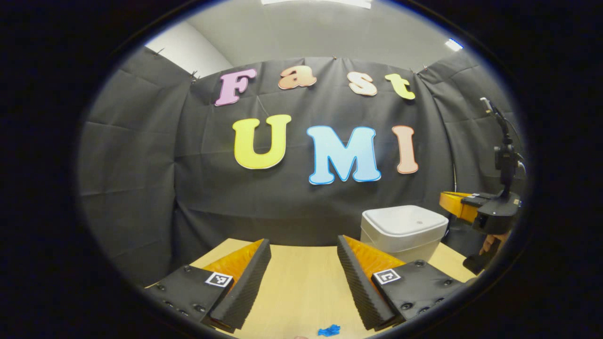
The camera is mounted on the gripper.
How far does the spot at (371, 184) lie from the point of view of this shot (centimeters)? No need to be exact.
Answer: About 78 centimetres
Camera-to-spot at (179, 205) range (centimeters)? No need to be exact.
Answer: About 85 centimetres
Please estimate how far the spot at (208, 148) lies from the spot at (371, 184). (Unit: centimeters) No need to be exact.
Answer: About 106 centimetres
Camera distance of the spot at (208, 148) (centimeters)? No need to be exact.
Answer: About 86 centimetres
